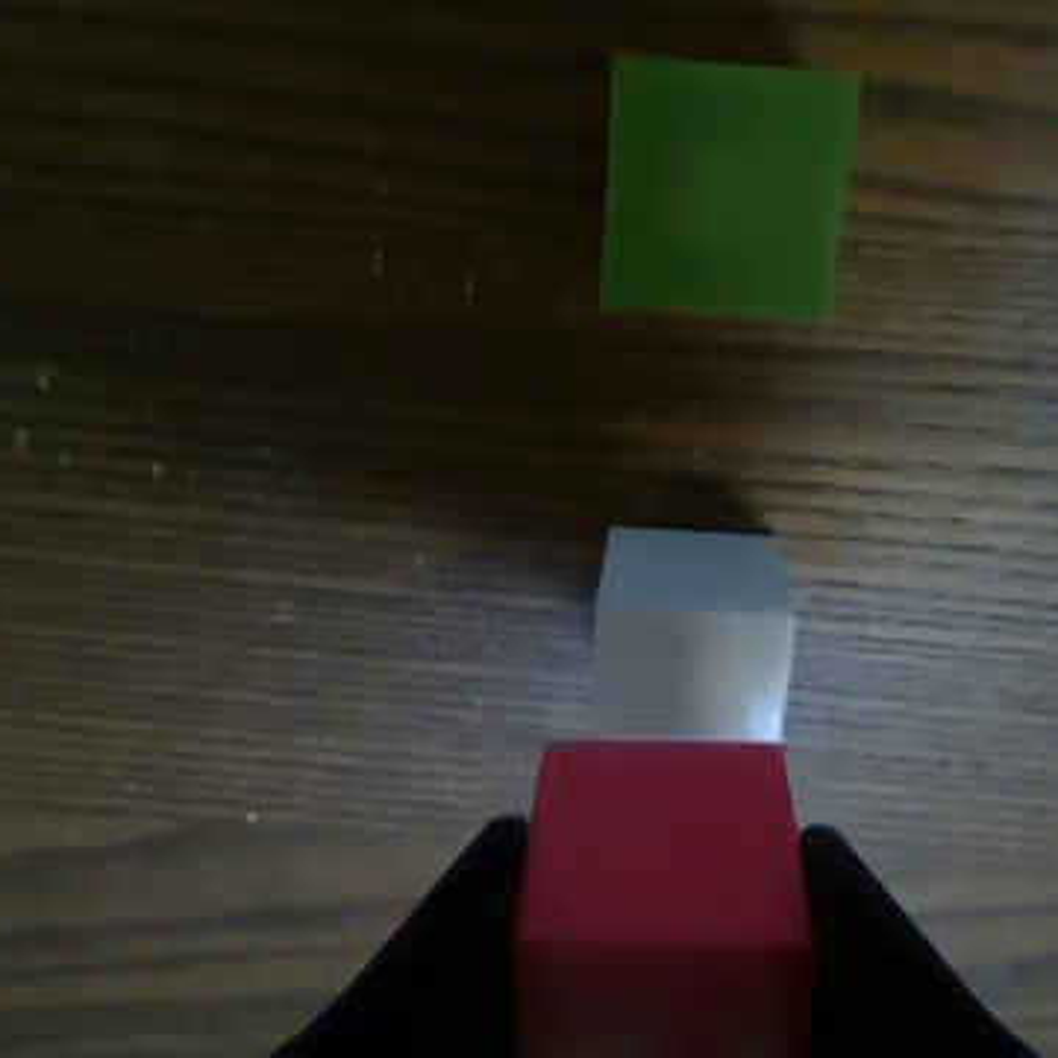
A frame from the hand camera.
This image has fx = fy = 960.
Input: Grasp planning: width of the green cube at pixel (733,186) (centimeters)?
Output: 2.5 centimeters
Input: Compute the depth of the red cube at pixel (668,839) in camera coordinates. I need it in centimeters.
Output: 8.6 centimeters
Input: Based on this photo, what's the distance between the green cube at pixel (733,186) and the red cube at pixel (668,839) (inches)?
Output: 2.6 inches
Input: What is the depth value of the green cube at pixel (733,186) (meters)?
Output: 0.101 meters
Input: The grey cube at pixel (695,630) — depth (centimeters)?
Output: 12.2 centimeters
